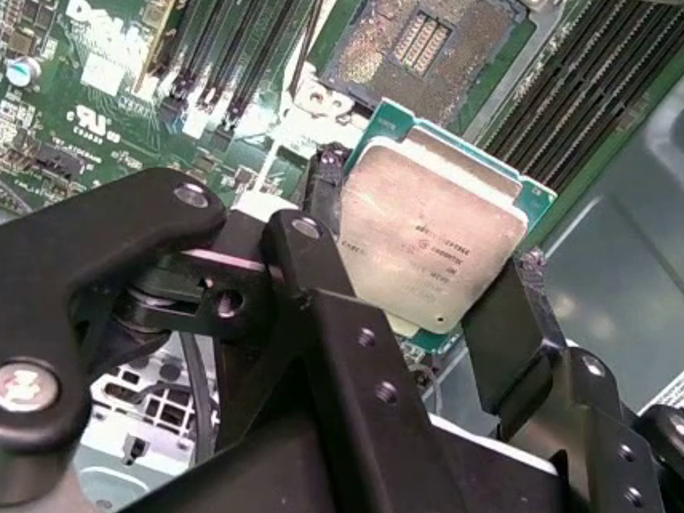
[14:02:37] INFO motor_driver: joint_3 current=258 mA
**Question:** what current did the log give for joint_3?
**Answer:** 258 mA

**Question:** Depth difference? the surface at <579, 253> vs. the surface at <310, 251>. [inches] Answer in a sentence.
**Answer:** The camera's distance to the surface at <579, 253> is greater than its distance to the surface at <310, 251> by 5.4 inches.

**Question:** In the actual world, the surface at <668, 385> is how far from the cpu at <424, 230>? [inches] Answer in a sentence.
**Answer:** The Euclidean distance from the surface at <668, 385> to the cpu at <424, 230> measures 3.6 inches.

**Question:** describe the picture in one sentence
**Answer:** A black robotic gripper holds a processor above a green circuit board with an empty socket and rows of dark slots.

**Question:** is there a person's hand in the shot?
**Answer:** No, there's no hand in view.

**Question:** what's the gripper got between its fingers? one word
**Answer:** CPU

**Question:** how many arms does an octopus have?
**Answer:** Eight arms

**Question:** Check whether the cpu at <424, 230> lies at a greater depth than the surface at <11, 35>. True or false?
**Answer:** False.

